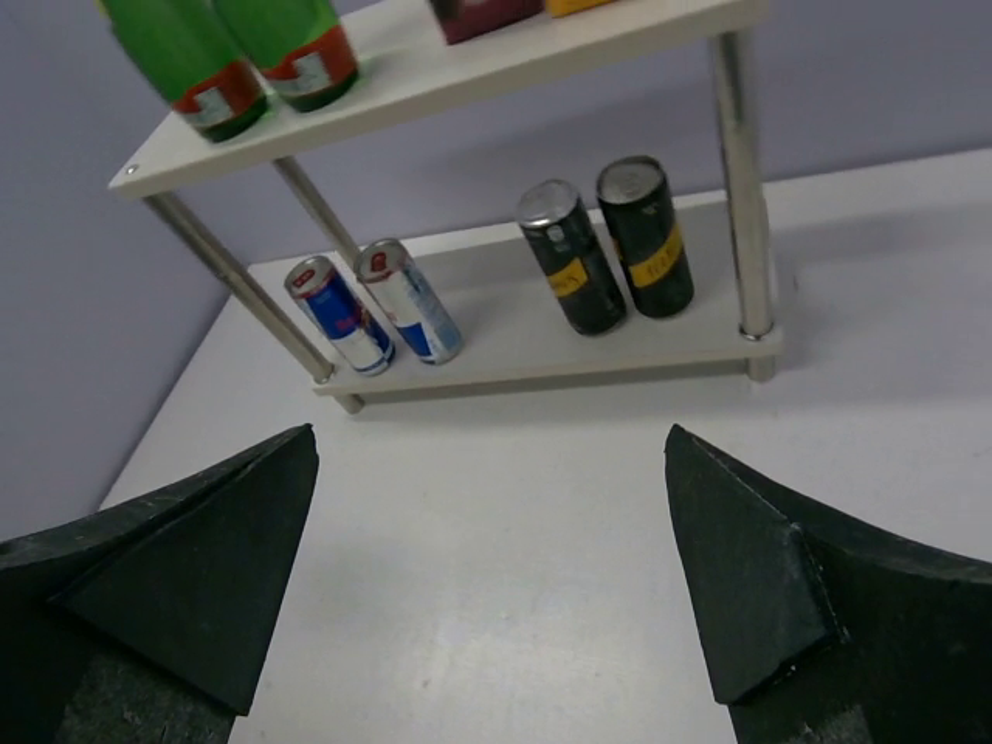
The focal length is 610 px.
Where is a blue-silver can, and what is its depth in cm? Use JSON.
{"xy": [321, 293], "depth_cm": 57.3}
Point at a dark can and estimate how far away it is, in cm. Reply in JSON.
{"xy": [631, 186], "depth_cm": 46.7}
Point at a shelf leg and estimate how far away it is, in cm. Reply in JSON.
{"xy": [732, 61], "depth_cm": 34.0}
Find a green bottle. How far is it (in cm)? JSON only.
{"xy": [177, 42], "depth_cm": 40.3}
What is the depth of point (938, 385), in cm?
50.2
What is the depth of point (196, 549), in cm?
9.5
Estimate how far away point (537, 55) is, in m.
0.351
